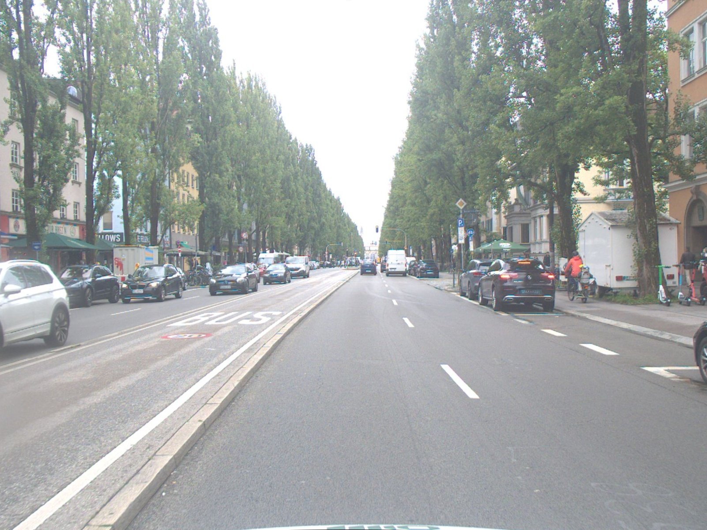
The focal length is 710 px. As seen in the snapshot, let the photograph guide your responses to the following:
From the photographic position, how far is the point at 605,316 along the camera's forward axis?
62.3ft

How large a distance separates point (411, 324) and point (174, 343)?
22.0 ft

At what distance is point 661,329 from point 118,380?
38.1ft

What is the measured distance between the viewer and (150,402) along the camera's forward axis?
24.2 feet

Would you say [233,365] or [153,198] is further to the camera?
[153,198]

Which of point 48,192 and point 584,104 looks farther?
point 48,192

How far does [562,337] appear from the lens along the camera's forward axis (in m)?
14.6

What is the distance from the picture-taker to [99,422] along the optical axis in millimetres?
6353

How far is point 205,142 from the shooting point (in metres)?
69.6

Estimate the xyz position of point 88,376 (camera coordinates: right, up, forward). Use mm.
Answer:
(-3350, -1343, 8982)

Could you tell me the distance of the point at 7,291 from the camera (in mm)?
12099

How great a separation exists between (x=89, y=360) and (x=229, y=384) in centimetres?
330

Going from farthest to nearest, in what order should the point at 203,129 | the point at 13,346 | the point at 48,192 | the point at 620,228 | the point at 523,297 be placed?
the point at 203,129 > the point at 48,192 > the point at 620,228 > the point at 523,297 > the point at 13,346

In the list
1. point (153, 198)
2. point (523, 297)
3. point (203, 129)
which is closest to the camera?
point (523, 297)

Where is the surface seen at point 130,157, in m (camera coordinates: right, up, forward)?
(-14.13, 6.52, 44.94)

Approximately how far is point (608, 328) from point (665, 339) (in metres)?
2.02

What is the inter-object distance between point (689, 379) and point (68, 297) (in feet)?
36.9

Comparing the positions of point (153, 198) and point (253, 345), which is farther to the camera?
point (153, 198)

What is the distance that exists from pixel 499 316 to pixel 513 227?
52.7m

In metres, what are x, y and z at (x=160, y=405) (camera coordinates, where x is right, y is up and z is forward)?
(-1.95, -1.35, 7.17)

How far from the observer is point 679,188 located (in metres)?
35.7

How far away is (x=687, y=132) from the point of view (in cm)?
2294

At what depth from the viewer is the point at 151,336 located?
14.1 meters
